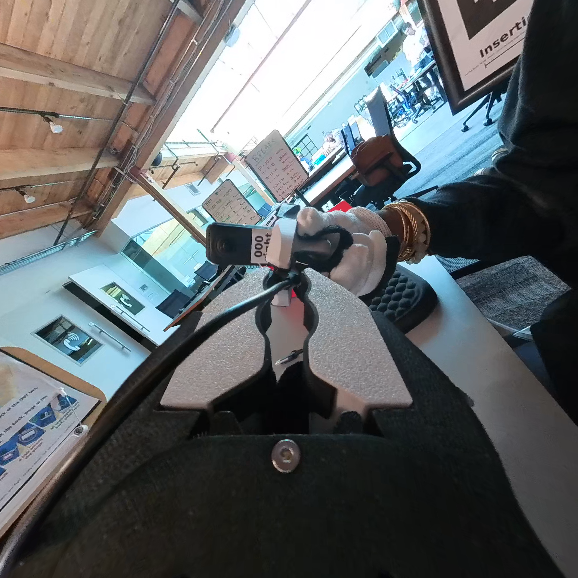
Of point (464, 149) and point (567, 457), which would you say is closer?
point (567, 457)

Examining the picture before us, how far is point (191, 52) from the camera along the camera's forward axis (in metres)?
3.354

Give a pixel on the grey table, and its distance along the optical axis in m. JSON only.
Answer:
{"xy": [469, 359], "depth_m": 0.214}

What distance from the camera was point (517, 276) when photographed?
3.475 feet

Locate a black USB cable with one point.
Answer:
(219,322)

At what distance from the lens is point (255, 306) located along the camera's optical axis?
97mm

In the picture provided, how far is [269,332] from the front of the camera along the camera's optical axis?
1.933 feet

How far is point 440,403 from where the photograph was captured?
0.062 meters

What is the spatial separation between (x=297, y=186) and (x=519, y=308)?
1233 millimetres

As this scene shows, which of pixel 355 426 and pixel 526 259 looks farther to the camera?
pixel 526 259

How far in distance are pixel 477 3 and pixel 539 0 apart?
0.282 m

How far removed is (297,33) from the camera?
14.565ft

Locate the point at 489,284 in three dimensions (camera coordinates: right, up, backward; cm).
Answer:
(93.4, 2.3, -113.2)

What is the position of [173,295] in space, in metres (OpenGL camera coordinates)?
(-1.564, -0.084, -3.295)

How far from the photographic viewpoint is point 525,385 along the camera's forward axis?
17.4 centimetres

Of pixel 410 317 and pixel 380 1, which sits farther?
pixel 380 1

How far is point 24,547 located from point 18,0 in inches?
149.55

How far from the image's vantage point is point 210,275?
4299 millimetres

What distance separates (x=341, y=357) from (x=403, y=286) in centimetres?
28.3

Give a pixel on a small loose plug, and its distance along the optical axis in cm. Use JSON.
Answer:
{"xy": [287, 356], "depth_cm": 43.9}
